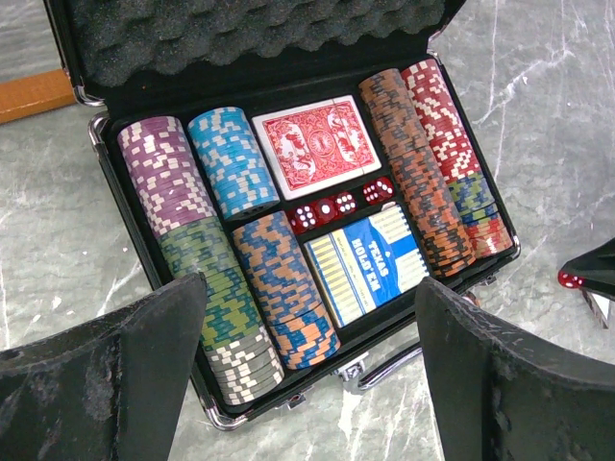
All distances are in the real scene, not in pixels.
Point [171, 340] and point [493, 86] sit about 45 centimeters from each other.
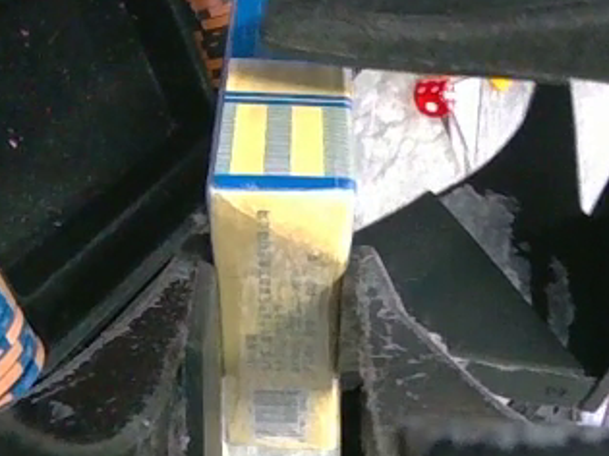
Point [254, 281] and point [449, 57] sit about 4 centimeters from each other.
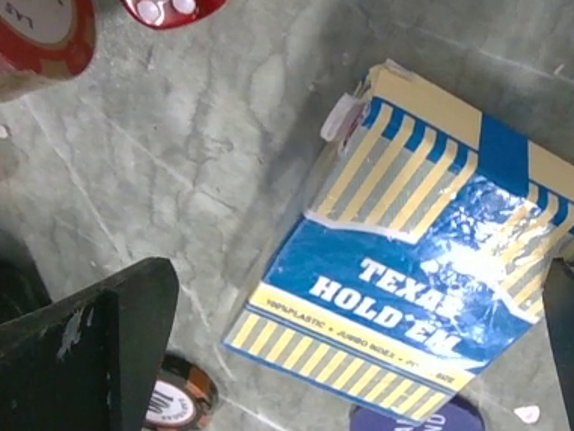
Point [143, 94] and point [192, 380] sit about 11 centimeters from each other.
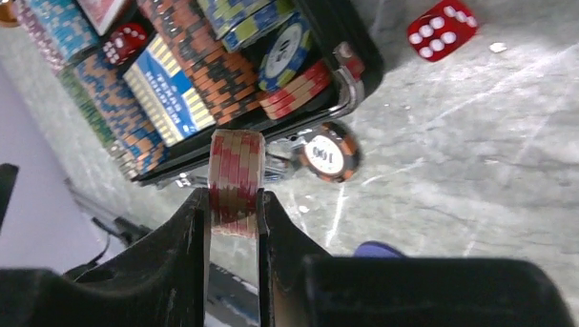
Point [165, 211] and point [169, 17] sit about 33 centimeters from each other.
